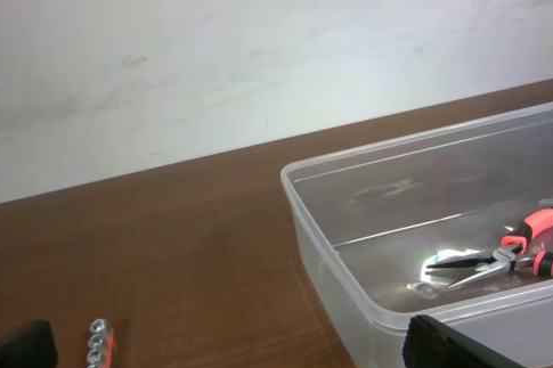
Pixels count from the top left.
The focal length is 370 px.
### If the pliers at (498, 261) were picked up and set down at the container at (405, 201), which way would it have moved across the image: left or right? Return JSON.
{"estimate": "left"}

### With respect to the picture, does the pliers at (498, 261) head down or up to reach the container at (405, 201)? Return JSON.
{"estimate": "up"}

